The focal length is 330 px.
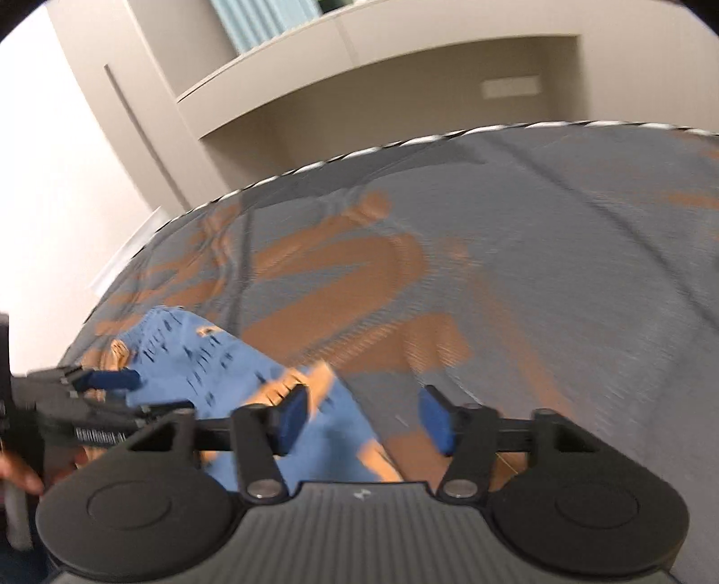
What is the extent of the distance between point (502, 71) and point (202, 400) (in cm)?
159.1

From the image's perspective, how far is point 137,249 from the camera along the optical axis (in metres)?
0.783

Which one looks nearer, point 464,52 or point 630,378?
point 630,378

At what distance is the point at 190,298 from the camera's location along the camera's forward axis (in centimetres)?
41.3

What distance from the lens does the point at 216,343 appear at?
0.877 ft

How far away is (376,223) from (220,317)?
0.206m

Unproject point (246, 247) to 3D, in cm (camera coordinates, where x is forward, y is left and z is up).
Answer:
(45.4, 16.8, 9.1)

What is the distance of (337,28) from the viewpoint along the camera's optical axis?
722mm

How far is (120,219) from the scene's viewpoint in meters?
1.267

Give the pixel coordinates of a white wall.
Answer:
[54, 180]

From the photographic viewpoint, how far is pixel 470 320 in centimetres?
23.3

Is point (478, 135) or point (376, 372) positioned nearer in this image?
point (376, 372)

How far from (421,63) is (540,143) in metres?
1.155

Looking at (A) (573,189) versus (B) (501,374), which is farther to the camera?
(A) (573,189)

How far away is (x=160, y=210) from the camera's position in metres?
0.847

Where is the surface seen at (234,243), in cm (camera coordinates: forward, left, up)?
(47.9, 19.7, 10.3)

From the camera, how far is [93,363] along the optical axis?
16.43 inches
